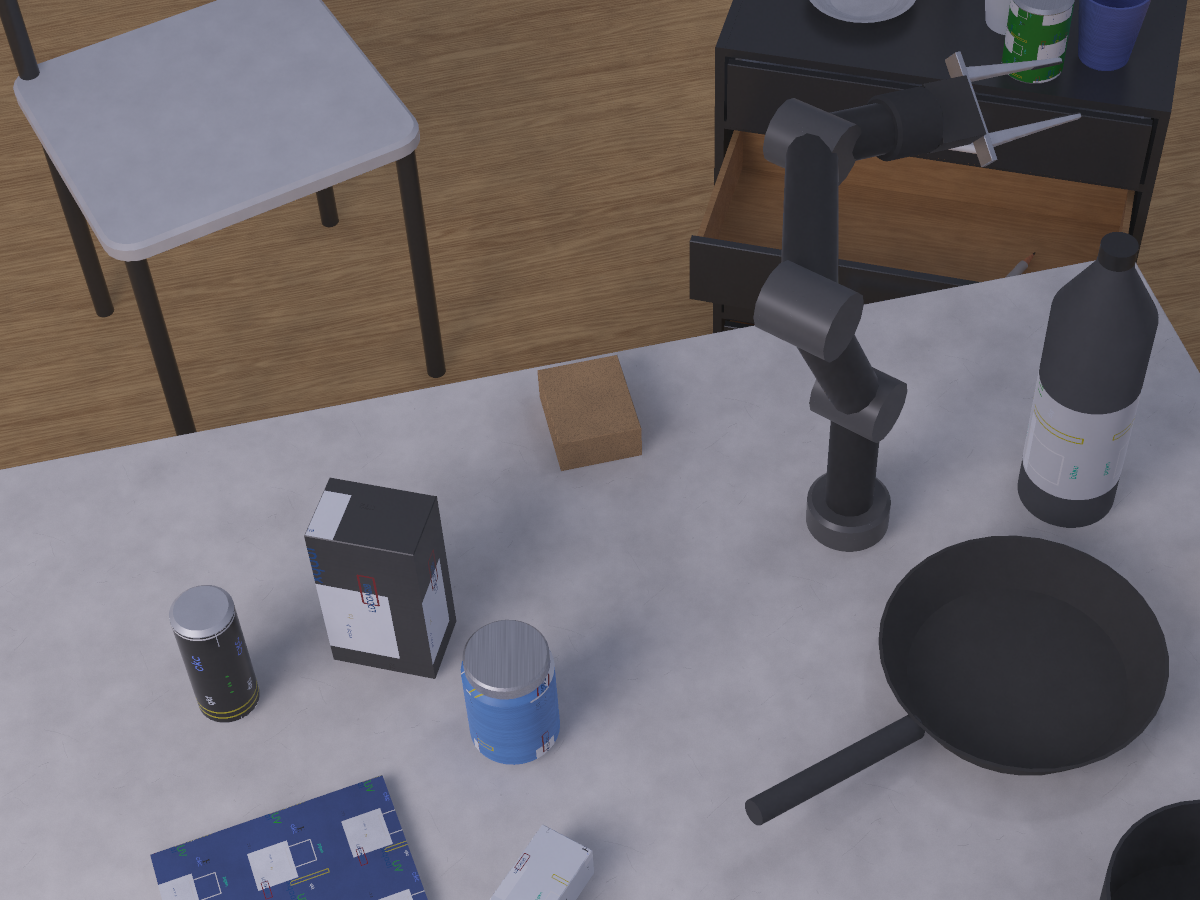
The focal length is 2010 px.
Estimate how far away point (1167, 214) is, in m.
3.14
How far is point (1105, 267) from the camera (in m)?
1.62
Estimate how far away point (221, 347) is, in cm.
302.8
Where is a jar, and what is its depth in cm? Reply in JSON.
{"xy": [510, 692], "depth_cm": 159.8}
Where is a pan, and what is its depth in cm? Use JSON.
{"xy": [1006, 665], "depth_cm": 172.3}
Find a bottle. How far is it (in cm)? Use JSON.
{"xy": [1088, 388], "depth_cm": 168.2}
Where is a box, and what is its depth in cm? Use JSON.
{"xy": [589, 412], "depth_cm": 188.0}
